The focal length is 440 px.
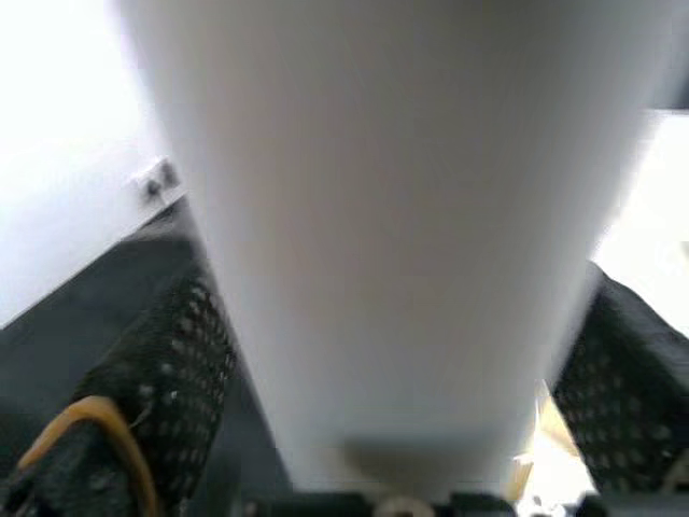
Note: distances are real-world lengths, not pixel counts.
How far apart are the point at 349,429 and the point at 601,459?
0.041 meters

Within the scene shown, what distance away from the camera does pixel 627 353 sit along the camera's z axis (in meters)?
0.061

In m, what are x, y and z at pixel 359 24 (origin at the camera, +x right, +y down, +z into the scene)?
(0.001, -0.020, 0.037)

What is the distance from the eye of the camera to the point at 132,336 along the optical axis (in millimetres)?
62

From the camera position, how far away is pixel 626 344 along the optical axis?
0.061m

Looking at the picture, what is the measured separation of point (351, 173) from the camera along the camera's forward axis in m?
0.044

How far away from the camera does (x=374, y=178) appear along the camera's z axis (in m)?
0.044

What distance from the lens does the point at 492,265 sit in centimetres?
4.9

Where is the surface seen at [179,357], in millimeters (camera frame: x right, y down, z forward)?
(-24, 15, 63)

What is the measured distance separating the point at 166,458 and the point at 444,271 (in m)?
0.046

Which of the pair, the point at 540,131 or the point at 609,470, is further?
the point at 609,470

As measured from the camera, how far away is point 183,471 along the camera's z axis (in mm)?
62

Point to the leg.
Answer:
(398, 217)

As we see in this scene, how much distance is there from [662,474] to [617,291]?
0.026m

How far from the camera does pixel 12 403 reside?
224 millimetres
